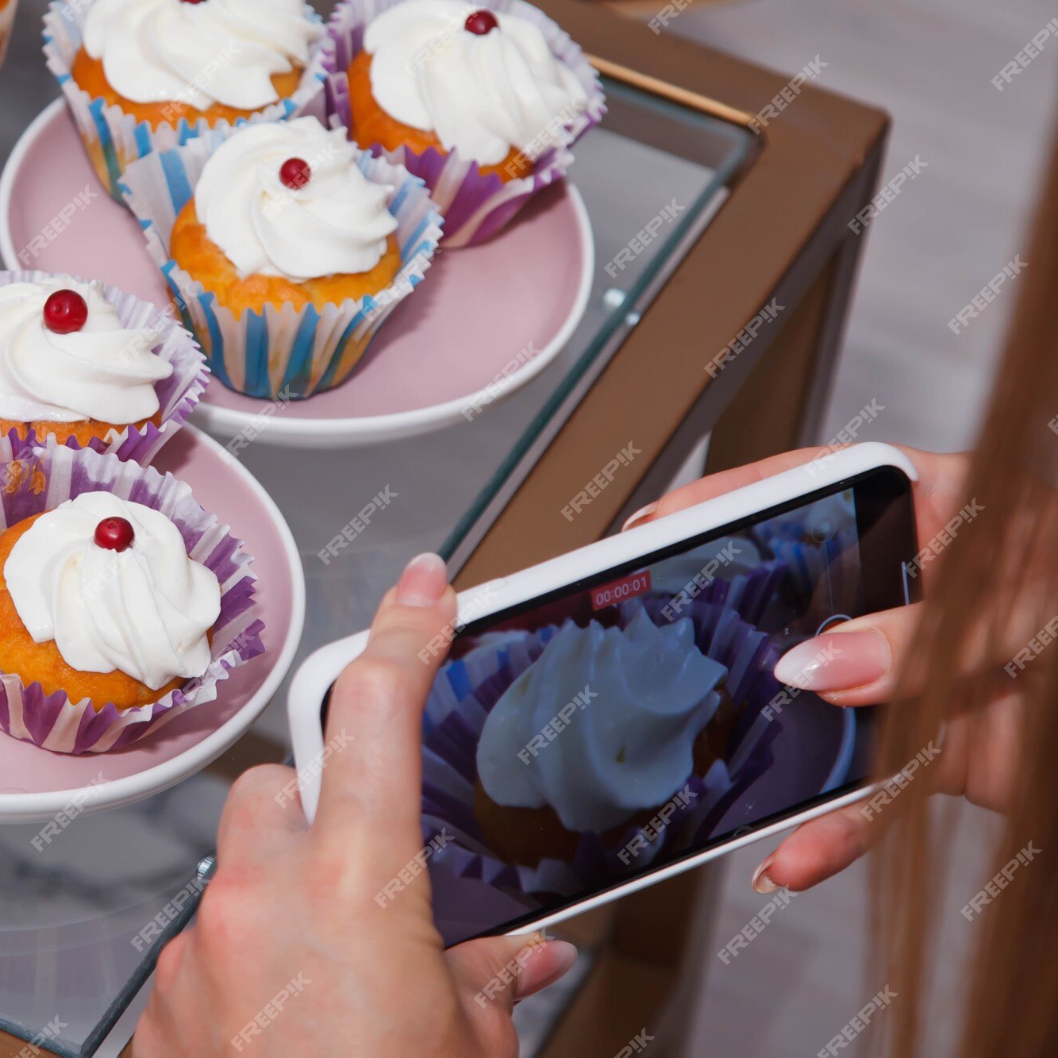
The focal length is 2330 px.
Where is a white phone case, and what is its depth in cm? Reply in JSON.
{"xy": [578, 571], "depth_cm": 53.9}
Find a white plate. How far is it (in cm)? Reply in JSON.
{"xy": [413, 348], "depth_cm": 69.7}
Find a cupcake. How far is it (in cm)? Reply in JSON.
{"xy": [78, 599], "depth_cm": 57.8}
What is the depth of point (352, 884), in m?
0.508
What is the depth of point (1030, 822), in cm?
40.8
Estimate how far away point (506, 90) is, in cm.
70.3
